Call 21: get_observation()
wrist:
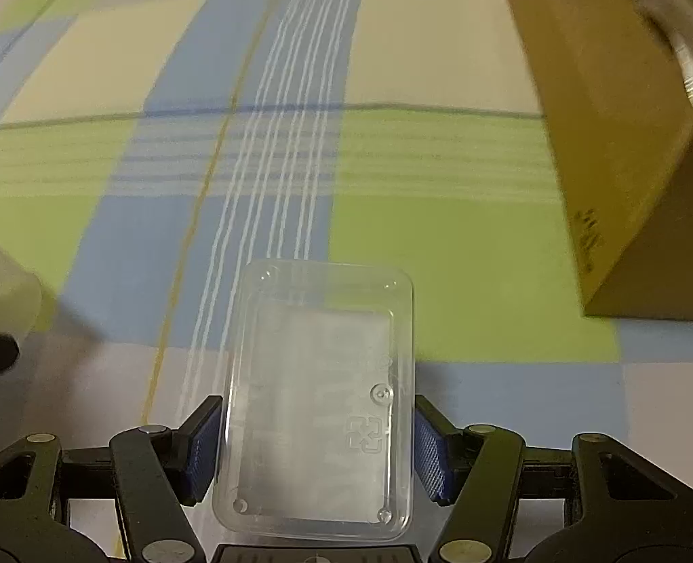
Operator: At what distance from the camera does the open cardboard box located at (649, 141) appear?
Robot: 0.158 m
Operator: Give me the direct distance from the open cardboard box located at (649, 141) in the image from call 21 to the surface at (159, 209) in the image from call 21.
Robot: 0.250 m
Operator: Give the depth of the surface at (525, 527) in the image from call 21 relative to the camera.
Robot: 0.165 m
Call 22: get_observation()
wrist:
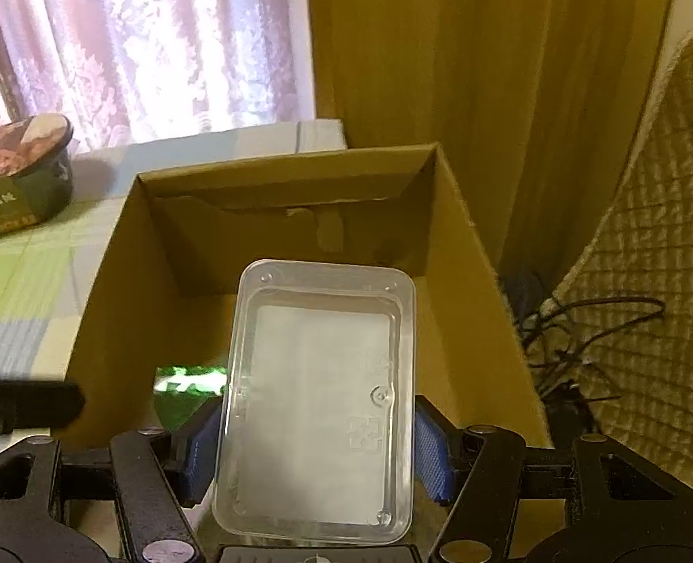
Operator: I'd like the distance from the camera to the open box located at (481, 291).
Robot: 0.265 m
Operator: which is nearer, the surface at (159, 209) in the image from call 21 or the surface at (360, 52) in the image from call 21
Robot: The surface at (159, 209) in the image from call 21
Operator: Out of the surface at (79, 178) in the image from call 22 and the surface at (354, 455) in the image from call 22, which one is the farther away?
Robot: The surface at (79, 178) in the image from call 22
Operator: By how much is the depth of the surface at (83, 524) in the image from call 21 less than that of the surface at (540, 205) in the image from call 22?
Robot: 0.603 m
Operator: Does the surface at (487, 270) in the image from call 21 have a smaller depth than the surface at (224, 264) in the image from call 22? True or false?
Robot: True
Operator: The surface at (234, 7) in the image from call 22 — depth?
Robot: 1.223 m
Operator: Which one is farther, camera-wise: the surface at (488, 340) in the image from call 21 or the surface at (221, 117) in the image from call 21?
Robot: The surface at (221, 117) in the image from call 21
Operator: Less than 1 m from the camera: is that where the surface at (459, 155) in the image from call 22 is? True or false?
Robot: True
